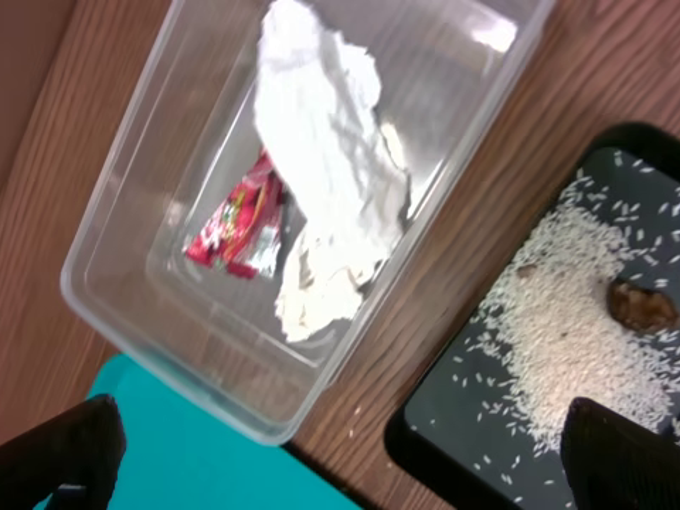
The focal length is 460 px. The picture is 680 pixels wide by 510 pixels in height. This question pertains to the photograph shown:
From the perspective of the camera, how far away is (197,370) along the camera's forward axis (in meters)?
0.40

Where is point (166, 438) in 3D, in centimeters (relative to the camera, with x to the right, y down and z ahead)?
(-15.7, 16.6, 41.5)

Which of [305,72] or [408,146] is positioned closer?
[305,72]

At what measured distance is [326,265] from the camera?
331 mm

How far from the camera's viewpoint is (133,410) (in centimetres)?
42.1

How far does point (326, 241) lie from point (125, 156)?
14.0 centimetres

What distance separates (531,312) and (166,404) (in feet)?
1.04

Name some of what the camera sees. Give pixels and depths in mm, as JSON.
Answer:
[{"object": "napkin", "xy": [322, 142], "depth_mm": 288}]

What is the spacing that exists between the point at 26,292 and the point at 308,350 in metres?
0.29

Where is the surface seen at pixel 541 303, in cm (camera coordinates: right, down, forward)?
(14.1, 3.4, 32.0)

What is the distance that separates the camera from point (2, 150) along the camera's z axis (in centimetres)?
41.5

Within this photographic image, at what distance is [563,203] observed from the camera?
1.018 feet

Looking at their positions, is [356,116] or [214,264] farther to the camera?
[214,264]

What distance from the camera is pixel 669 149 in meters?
0.29

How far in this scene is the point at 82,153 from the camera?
1.345 ft

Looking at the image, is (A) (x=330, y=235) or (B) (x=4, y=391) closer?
(A) (x=330, y=235)

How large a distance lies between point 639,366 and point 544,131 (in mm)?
171

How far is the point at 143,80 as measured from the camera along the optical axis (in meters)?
0.27
